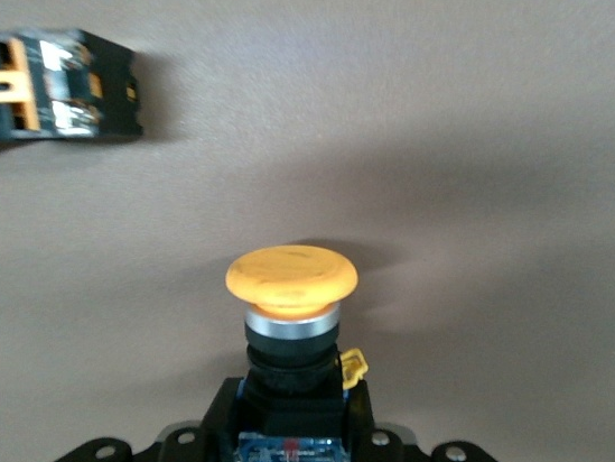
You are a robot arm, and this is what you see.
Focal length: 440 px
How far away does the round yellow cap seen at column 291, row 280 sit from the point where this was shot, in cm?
Maybe 11.7 cm.
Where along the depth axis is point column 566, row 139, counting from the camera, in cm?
15.0 cm from the camera.
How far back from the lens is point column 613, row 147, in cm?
Roughly 14.9 cm.
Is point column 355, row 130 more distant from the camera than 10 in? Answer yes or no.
no
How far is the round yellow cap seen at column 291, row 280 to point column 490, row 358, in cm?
approx 10.1 cm
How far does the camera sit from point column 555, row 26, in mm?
Looks like 143 mm.
